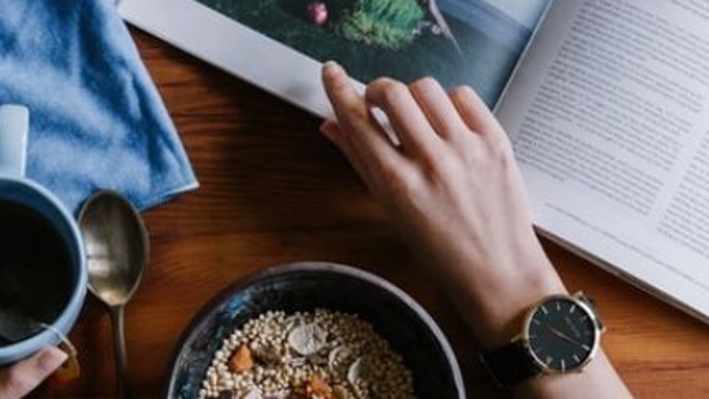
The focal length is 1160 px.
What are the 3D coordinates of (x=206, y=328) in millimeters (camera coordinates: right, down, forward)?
(-89, 78, 696)

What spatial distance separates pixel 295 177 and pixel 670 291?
10.3 inches

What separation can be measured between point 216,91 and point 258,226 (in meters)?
0.10

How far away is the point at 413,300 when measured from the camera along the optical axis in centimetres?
71

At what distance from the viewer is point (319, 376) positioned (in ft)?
2.45

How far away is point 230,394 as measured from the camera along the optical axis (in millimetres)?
730

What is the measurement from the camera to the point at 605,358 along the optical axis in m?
0.78

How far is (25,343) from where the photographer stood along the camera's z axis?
2.04 ft

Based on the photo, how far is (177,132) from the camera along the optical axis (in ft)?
2.55

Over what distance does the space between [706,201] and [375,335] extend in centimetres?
24

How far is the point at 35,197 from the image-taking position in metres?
0.66

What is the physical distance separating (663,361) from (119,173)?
1.27 feet

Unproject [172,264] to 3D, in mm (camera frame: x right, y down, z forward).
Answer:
(-121, 43, 765)

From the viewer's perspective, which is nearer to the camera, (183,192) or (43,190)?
(43,190)

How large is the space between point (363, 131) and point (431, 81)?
2.2 inches

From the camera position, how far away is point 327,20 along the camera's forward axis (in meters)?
0.80

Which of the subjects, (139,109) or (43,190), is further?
(139,109)

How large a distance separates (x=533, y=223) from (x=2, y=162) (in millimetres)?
348

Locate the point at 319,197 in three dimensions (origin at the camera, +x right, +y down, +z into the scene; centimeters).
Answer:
(-2, 0, 79)

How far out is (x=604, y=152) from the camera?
0.80 m
